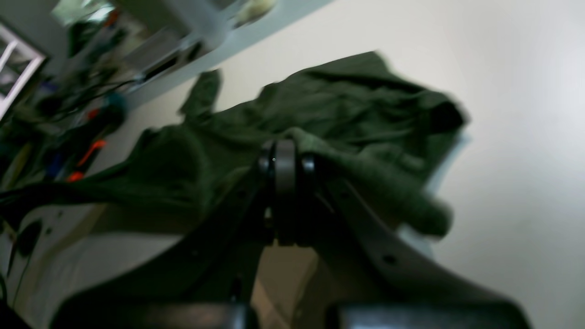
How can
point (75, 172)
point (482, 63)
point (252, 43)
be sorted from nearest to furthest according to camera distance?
point (482, 63) → point (252, 43) → point (75, 172)

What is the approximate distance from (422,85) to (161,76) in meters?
0.62

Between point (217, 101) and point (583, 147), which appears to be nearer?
point (583, 147)

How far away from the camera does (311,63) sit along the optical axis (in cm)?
35.9

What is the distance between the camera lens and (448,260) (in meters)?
0.18

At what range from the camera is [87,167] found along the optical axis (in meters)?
0.63

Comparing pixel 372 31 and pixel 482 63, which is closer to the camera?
pixel 482 63

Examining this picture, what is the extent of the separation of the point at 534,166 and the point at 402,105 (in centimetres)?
10.9

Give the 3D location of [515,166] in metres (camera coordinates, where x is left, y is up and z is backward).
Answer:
(-0.170, -0.001, -0.190)

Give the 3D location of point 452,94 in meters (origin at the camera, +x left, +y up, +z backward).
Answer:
(-0.152, 0.067, -0.238)

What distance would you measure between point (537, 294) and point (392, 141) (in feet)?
0.46

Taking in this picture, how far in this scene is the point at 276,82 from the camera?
1.133 ft

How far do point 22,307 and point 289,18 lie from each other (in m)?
0.77

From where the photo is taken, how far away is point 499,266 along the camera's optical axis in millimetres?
170

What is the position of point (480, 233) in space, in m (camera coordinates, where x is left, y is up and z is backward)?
(-0.138, -0.050, -0.183)

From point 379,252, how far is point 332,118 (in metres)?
0.21

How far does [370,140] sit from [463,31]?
16.1 cm

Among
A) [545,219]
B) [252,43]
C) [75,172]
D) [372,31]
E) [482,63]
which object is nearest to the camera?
[545,219]

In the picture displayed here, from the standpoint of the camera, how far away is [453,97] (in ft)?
0.78

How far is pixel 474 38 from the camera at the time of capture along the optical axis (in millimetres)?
252

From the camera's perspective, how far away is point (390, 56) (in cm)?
29.4

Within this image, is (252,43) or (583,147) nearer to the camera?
(583,147)

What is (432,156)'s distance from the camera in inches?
8.38
